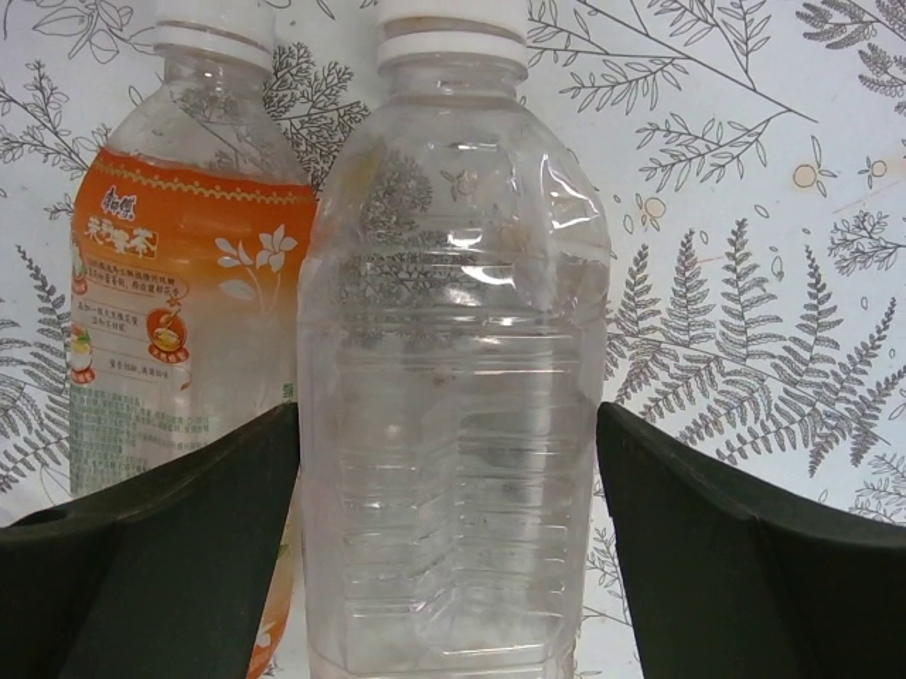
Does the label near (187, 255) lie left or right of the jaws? Left
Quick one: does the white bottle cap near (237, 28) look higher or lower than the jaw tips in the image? Higher
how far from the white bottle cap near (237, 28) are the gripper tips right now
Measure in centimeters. Approx. 11.5 centimeters
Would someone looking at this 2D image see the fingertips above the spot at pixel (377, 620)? Yes
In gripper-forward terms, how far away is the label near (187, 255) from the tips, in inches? Approx. 1.0 inches
